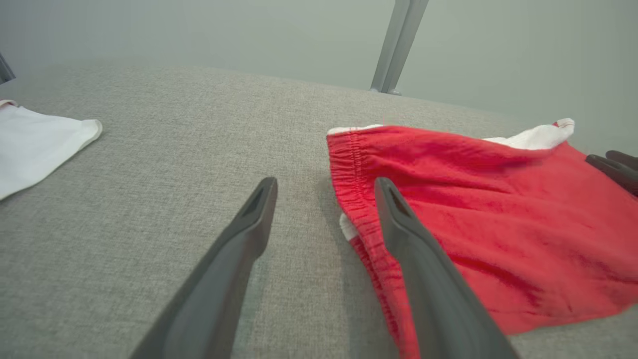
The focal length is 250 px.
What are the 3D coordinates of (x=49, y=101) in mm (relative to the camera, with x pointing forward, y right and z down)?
(211, -248, -64)

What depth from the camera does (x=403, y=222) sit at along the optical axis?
8.0cm

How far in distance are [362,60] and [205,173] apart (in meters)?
0.54

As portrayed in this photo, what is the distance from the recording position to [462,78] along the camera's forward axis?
2.072ft

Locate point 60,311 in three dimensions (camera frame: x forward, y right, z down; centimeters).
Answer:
(10.2, -11.7, 6.3)

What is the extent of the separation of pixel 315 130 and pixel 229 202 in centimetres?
10.5

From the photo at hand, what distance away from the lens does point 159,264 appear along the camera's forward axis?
12.3 centimetres

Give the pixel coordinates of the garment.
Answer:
[488, 219]

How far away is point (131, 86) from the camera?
9.56 inches

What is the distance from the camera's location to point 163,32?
0.55m

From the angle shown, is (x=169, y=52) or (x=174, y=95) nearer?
(x=174, y=95)

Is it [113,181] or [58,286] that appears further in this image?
[113,181]

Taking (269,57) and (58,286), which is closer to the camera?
(58,286)

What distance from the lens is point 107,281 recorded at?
11.4 centimetres

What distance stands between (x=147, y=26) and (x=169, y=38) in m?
0.05

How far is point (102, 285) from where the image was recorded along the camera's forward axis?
0.369ft

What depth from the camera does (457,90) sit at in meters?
0.66

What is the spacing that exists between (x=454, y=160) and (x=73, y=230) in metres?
0.23
